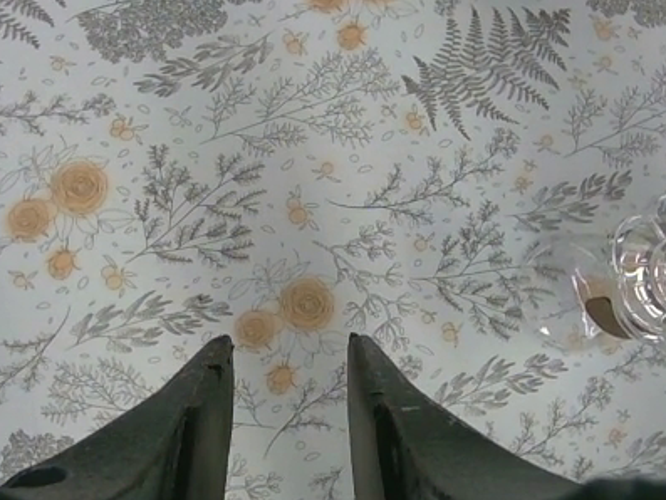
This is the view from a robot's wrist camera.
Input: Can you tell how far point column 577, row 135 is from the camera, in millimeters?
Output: approximately 532mm
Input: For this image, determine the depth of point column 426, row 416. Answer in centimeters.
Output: approximately 9.8cm
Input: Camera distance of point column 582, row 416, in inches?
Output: approximately 19.5in
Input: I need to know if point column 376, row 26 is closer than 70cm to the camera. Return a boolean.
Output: true
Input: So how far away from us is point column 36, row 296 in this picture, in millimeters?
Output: approximately 440mm
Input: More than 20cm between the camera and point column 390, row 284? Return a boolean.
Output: true
